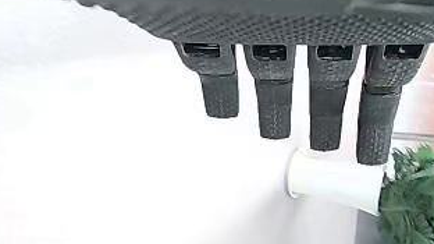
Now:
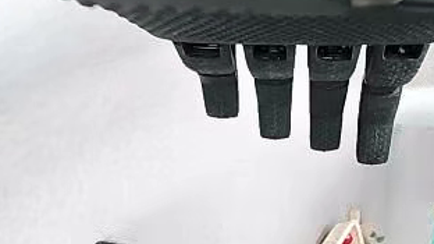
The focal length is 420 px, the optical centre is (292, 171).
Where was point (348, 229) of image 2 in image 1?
out of view
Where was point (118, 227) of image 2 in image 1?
out of view
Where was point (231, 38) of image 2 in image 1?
on the gripper
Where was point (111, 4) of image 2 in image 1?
on the gripper
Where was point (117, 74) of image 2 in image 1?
out of view
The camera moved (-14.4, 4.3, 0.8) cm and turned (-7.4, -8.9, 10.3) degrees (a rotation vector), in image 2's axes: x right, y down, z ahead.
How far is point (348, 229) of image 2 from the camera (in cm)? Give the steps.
In image 1: out of view, so can't triangulate
Depth ~ 135.4 cm
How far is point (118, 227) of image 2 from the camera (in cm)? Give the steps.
In image 1: out of view, so can't triangulate
Depth ~ 65.5 cm
